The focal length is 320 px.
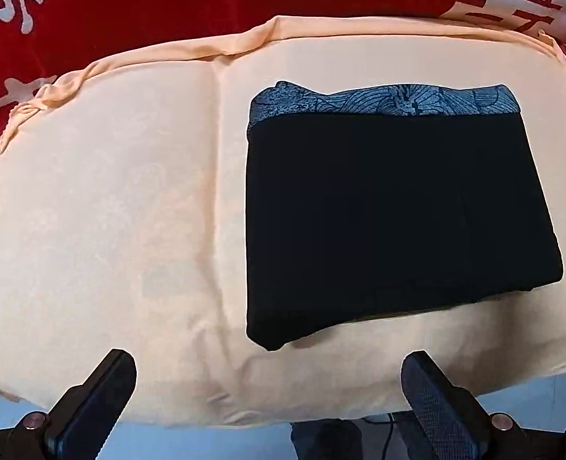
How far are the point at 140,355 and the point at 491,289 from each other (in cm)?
36.4

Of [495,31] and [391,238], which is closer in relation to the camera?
[391,238]

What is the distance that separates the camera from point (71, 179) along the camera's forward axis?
0.358 metres

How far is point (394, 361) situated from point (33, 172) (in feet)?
1.736

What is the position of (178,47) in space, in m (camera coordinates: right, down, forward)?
(-0.151, -0.277, 0.409)

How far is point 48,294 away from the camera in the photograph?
31.4cm

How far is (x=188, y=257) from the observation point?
0.332 m

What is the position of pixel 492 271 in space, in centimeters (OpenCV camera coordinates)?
(19.8, 3.5, 25.5)

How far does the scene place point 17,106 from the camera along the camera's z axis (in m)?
0.410

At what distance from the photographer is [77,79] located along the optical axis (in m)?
0.408

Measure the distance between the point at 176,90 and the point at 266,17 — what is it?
0.558 ft

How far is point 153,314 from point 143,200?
13.3 centimetres

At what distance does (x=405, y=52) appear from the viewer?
37.3cm

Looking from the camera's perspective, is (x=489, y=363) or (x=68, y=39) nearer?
(x=489, y=363)

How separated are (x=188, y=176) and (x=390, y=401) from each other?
13.12 inches

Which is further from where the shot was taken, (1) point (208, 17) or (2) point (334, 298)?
(1) point (208, 17)

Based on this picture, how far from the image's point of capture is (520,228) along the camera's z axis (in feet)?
0.831

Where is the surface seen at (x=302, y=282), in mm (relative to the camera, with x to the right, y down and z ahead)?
(17, 45, 270)

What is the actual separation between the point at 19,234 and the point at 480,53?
71.0 cm

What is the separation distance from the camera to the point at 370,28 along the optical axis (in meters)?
0.391

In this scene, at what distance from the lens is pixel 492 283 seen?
25.6cm
